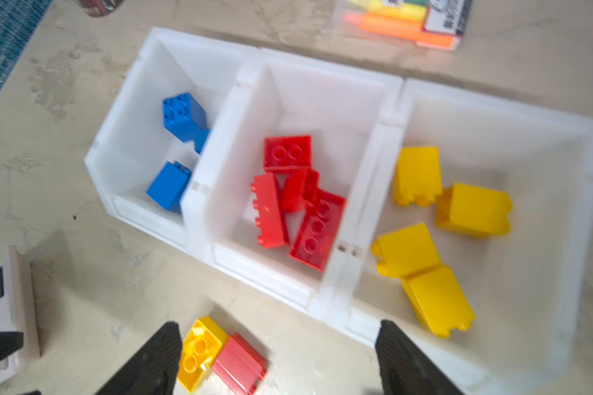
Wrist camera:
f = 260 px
Q: Is the yellow brick located at 205,340 right of the claw? Write 1 for yes and 0 for no.
A: 0
Q: In this view, is the blue lego located at 166,188 located to the left of the fingertips? Write 1 for yes and 0 for no.
A: 1
Q: Would a 35cm advance of the gripper push its fingertips past the spot where they're even with the blue lego located at 166,188? Write 1 for yes and 0 for no.
A: 1
Q: Does the gripper undershoot the yellow brick located at 205,340 with its fingertips when it advances 5cm in its pointing direction? Write 1 for yes and 0 for no.
A: 1
